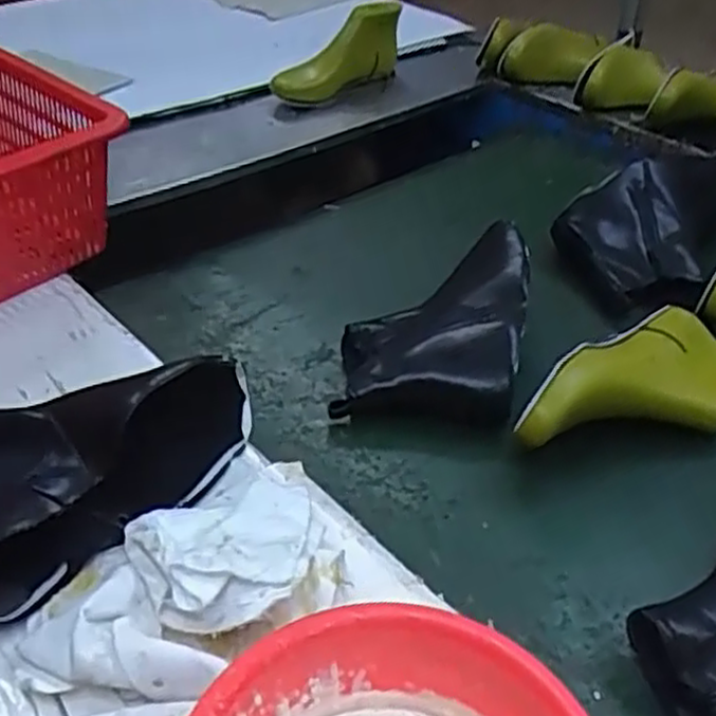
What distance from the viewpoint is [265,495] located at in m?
0.51

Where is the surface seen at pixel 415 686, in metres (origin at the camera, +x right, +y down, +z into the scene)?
(0.030, 0.171, 0.415)

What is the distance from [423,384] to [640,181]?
38.8 centimetres

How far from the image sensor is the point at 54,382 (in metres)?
0.65

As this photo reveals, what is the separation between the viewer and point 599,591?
1.754 feet

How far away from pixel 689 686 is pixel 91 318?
0.55 meters

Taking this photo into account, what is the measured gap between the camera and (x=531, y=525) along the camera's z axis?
22.86 inches

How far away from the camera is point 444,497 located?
603 mm

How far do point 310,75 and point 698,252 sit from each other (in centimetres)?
60.3

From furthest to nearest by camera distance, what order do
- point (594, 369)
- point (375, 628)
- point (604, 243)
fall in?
1. point (604, 243)
2. point (594, 369)
3. point (375, 628)

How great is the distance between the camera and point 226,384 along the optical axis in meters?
0.57

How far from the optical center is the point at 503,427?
637 millimetres

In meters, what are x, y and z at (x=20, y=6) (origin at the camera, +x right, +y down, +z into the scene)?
(-0.603, -0.628, 1.404)

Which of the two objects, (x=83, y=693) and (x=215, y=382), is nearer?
(x=83, y=693)

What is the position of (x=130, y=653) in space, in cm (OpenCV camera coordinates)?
(-12.3, 16.0, 43.2)

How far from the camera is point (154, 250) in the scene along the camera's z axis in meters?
1.01

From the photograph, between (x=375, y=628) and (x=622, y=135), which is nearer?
(x=375, y=628)

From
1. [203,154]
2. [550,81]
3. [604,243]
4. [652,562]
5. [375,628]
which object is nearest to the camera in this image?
[375,628]

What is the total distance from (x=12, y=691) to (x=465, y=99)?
1.03 meters

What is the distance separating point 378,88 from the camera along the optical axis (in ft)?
3.92

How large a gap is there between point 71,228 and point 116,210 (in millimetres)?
156

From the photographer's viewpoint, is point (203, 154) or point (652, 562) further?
point (203, 154)

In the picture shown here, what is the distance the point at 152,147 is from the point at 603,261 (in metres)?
0.58
